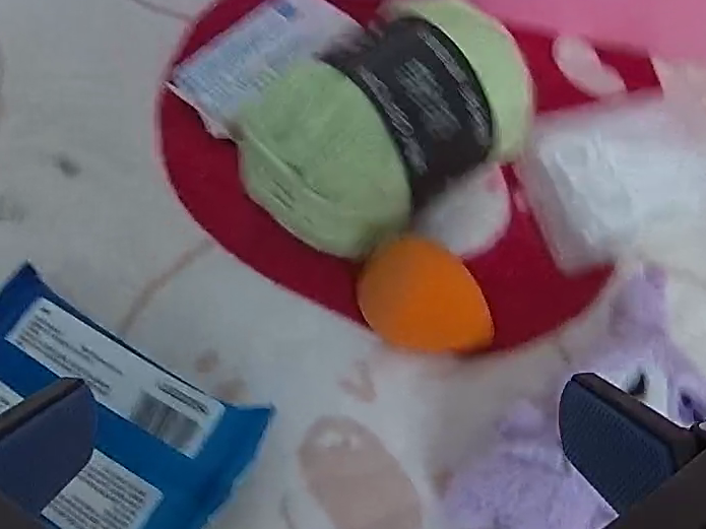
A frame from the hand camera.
Determine whether the orange ball is narrower than 0.07m. (Y/N) Y.
Can you estimate how far the yarn @ [321, 159] is from the orange ball @ [423, 302] in m? 0.061m.
Tell me the distance between the camera and the orange ball. In m, please. 0.264m.
